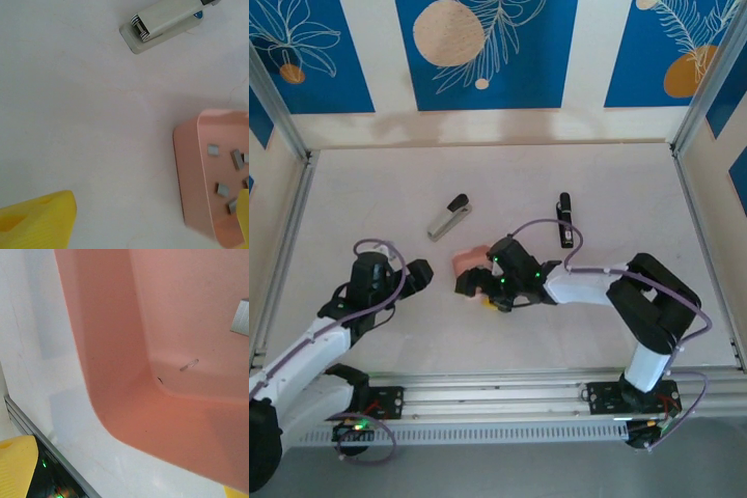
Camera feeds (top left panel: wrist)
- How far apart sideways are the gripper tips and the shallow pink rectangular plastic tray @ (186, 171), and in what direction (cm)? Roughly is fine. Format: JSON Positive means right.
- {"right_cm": 3}
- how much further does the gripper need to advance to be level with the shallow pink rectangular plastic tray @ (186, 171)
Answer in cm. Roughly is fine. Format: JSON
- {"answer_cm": 9}
